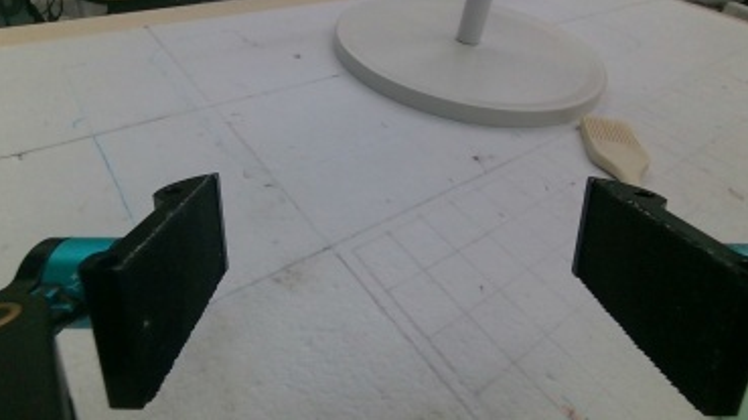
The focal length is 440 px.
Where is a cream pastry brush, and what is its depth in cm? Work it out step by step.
Position in the image: (615, 151)
Edge pixels: (580, 122), (644, 167)
Size in pixels = sqrt((644 - 580)^2 + (167 - 122)^2) = 78 px
Actual size ≈ 4.7 cm
Distance = focal length * actual size / size in pixels = 440 * 4.7 / 78 = 26.5 cm
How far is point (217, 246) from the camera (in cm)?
9.7
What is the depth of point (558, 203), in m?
0.226
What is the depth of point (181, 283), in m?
0.081
